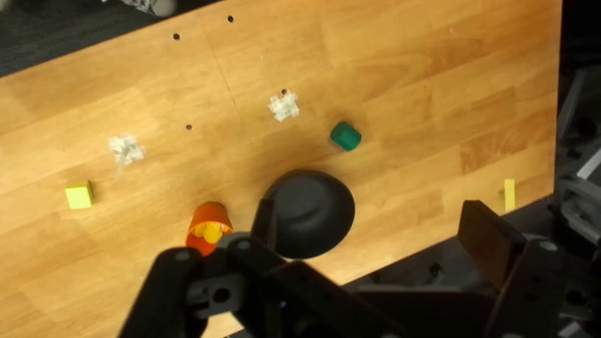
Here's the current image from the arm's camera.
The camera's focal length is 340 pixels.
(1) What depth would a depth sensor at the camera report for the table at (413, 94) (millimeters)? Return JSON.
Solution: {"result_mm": 607}
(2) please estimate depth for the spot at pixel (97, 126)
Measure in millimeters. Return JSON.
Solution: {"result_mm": 507}
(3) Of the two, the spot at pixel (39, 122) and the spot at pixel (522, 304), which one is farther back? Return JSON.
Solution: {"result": "spot at pixel (39, 122)"}
